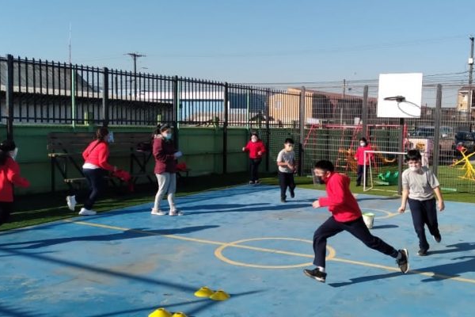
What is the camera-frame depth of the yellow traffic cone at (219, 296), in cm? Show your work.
Edge pixels: (209, 296), (230, 296)
Actual span parallel to the image plane ≈ 22.2 cm
Span in pixels = 230 - 209 = 21 px
Focal length ≈ 500 px
Depth = focal length * actual span / span in pixels = 500 * 22.2 / 21 = 528.6 cm
